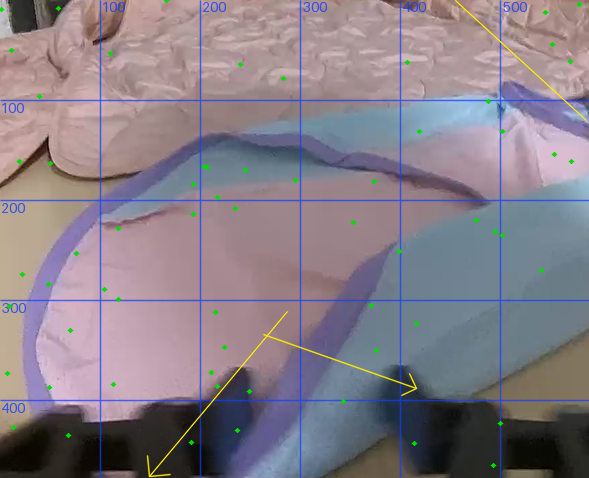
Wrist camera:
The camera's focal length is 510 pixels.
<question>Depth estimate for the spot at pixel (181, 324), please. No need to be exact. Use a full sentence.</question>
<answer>The spot at pixel (181, 324) has a depth from the camera of 20cm.</answer>
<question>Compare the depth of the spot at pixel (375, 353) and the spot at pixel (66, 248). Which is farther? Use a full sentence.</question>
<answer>Between the spot at pixel (375, 353) and the spot at pixel (66, 248), the greater distance from the camera belongs to the spot at pixel (66, 248).</answer>
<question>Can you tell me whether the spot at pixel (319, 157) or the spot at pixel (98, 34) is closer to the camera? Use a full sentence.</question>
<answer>Between the spot at pixel (319, 157) and the spot at pixel (98, 34), the one that comes first in depth is the spot at pixel (319, 157).</answer>
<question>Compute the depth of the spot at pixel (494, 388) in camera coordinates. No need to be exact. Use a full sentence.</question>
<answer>Along the camera's viewing axis, the spot at pixel (494, 388) is 17cm out.</answer>
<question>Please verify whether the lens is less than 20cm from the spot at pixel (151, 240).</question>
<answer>No.</answer>
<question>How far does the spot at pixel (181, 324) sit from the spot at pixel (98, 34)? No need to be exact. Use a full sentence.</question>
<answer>A straight line from the spot at pixel (98, 34) to the spot at pixel (181, 324) would be 54cm long.</answer>
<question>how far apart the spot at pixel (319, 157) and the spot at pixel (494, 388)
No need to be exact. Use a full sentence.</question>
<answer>Between the spot at pixel (319, 157) and the spot at pixel (494, 388), the distance is 18cm.</answer>
